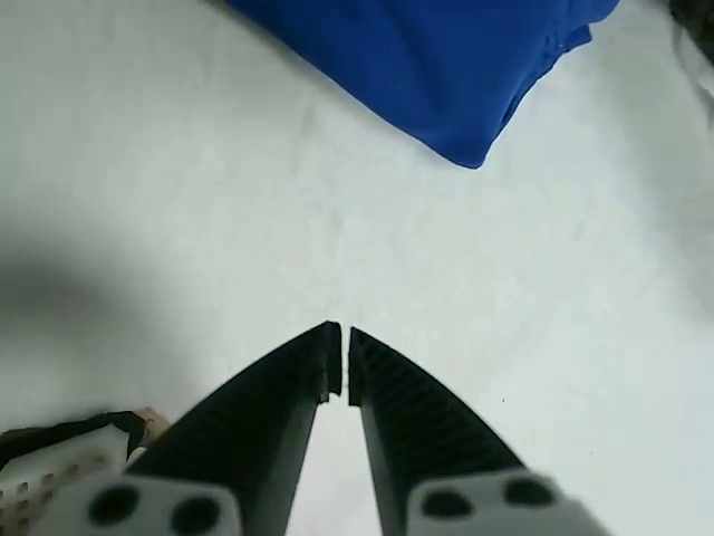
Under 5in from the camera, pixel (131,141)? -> No.
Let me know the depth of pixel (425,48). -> 7.0in.
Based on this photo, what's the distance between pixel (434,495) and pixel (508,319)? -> 6.1in.
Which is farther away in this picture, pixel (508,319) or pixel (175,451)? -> Pixel (508,319).
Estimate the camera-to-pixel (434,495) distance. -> 3.0in.
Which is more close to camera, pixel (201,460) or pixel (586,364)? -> Pixel (201,460).
